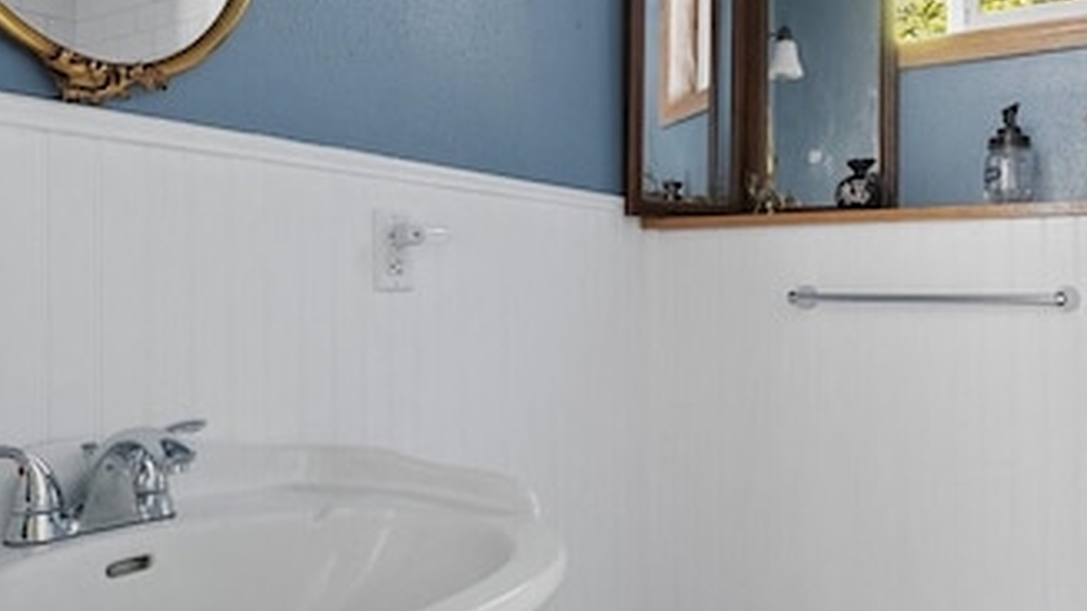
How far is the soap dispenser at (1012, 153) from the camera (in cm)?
193.6
